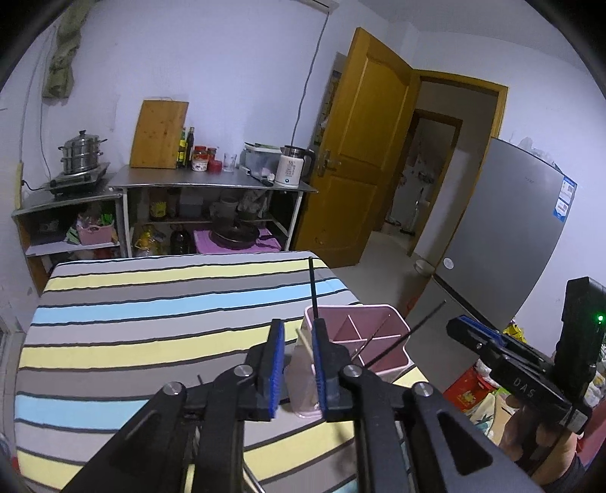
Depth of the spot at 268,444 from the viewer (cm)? 24 centimetres
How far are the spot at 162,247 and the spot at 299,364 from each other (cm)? 147 centimetres
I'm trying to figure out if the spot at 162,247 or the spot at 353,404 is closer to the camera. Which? the spot at 353,404
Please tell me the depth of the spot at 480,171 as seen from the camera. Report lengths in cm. 76 centimetres
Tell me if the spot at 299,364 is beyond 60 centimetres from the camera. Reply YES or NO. NO
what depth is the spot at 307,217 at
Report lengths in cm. 160 centimetres
